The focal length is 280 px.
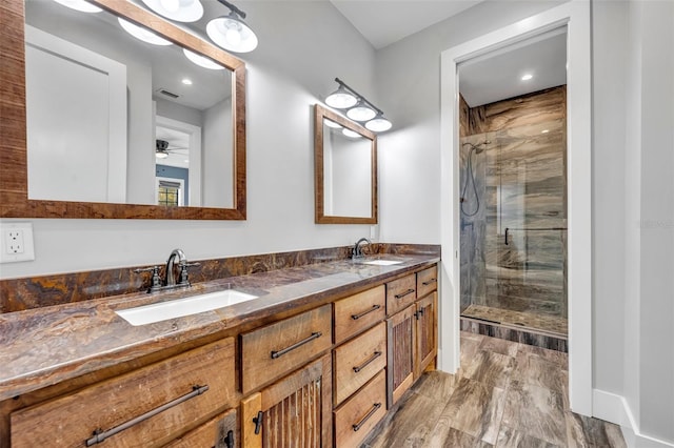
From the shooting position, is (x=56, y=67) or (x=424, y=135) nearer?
(x=56, y=67)

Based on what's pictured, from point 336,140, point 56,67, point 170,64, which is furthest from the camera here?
point 336,140

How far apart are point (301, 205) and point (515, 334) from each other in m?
2.39

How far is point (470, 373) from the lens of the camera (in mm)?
2121

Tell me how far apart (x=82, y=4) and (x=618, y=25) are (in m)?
2.59

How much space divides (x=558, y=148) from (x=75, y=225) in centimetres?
402

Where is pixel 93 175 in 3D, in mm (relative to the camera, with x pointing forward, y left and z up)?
(1017, 872, 175)

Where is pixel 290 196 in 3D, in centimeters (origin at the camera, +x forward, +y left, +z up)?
(177, 29, 17)

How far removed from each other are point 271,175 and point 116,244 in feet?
2.66

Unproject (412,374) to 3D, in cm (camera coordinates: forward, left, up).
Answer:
(179, -47, -95)

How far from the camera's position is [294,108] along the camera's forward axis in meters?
1.80

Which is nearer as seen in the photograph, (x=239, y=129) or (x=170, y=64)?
(x=170, y=64)

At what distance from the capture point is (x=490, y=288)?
138 inches

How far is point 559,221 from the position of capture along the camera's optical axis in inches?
123

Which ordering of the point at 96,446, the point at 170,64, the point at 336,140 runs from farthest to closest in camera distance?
the point at 336,140 → the point at 170,64 → the point at 96,446

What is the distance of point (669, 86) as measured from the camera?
1.29 meters

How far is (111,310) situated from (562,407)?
2391 mm

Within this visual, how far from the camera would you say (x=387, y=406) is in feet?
5.00

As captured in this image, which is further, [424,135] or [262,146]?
[424,135]

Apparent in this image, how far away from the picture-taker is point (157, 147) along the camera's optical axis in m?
1.19

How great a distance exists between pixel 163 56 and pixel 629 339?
2684 mm

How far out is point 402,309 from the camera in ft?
5.51

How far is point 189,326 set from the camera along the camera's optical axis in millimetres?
699
